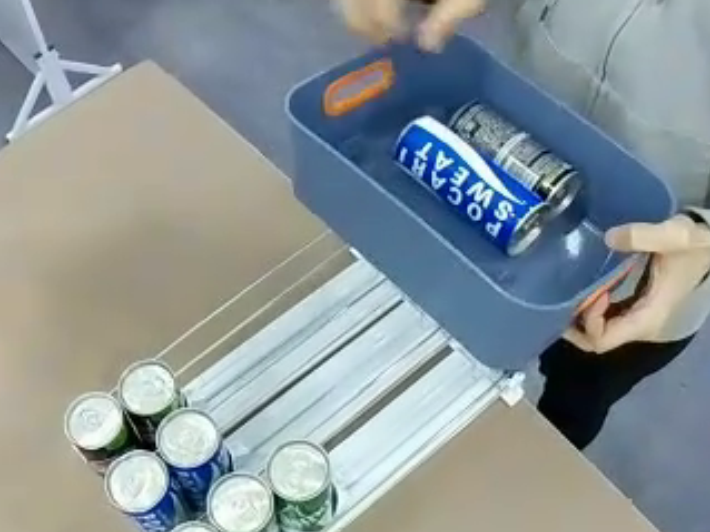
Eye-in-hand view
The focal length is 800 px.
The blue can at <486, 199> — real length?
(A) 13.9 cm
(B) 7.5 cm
A
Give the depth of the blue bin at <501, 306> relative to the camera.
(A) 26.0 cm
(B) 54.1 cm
B
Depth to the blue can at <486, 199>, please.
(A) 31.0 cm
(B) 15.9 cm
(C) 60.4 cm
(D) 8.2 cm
C
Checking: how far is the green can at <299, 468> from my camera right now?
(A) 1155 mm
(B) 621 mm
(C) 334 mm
B
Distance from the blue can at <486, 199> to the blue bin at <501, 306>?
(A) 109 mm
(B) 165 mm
A
